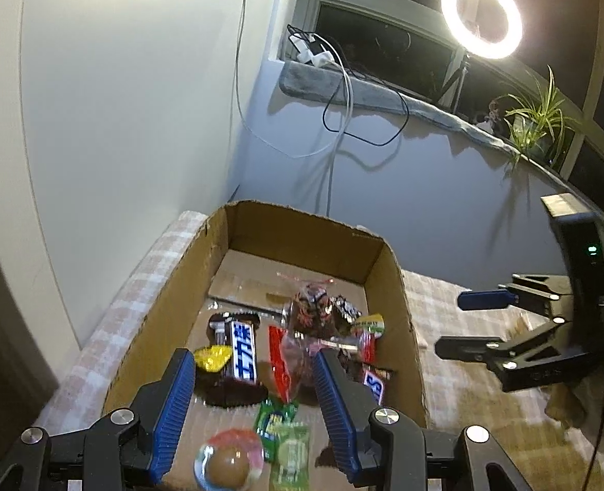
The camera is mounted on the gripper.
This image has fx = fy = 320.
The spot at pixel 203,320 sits 0.248 m from the camera.
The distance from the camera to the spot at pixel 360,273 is 0.338 m.
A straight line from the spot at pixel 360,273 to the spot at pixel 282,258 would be 0.086 m long.
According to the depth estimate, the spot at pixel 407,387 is 0.189 m from the camera.
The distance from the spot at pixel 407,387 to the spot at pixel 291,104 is 0.638 m.
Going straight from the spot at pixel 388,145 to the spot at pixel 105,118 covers 0.640 m.
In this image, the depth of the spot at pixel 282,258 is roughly 0.338 m.
